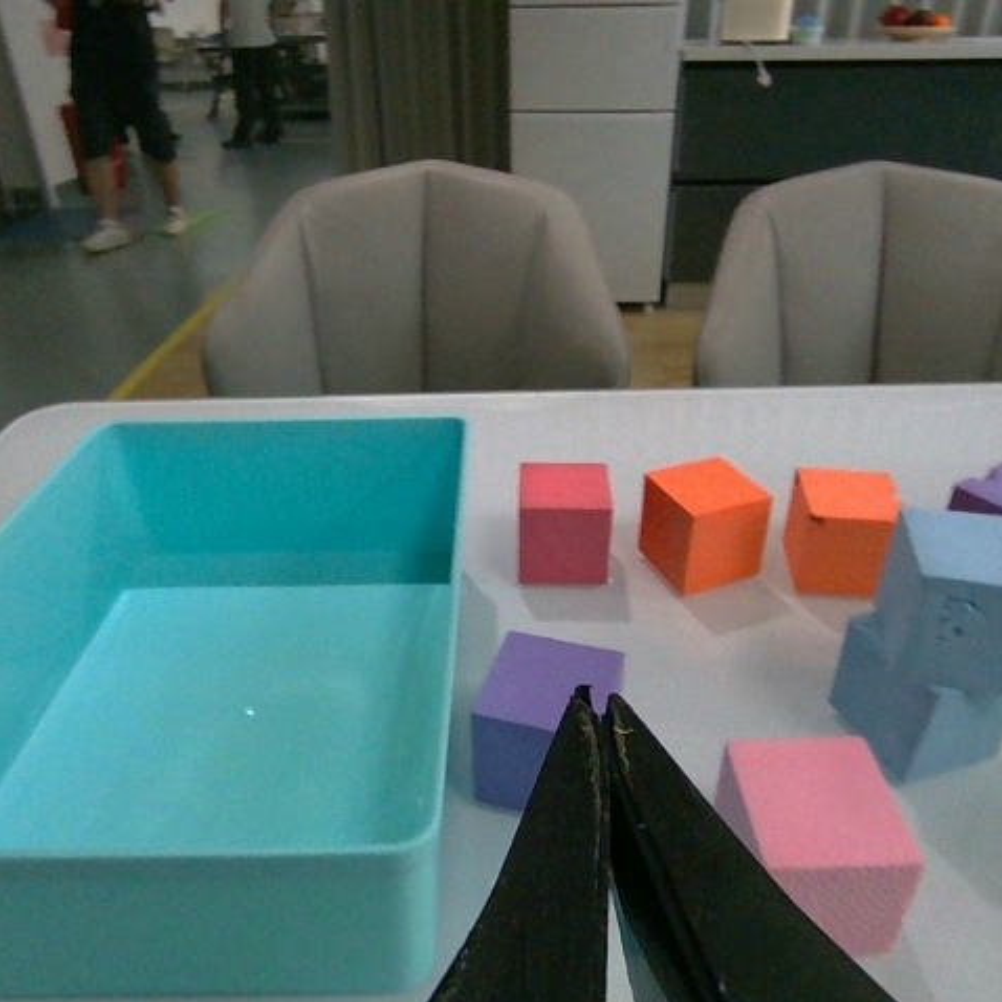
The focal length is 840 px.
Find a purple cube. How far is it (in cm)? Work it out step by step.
Location: (529, 686)
Endpoints: (500, 804), (572, 641)
Apparent span = sqrt((572 - 500)^2 + (804 - 641)^2) = 178 px
True span ≈ 8.4 cm
Distance = focal length * true span / apparent span = 840 * 8.4 / 178 = 39.6 cm
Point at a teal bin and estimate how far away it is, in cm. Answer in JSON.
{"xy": [137, 766], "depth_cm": 42.7}
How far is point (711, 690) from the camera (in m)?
0.472
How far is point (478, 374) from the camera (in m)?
0.997
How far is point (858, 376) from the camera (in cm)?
101.1
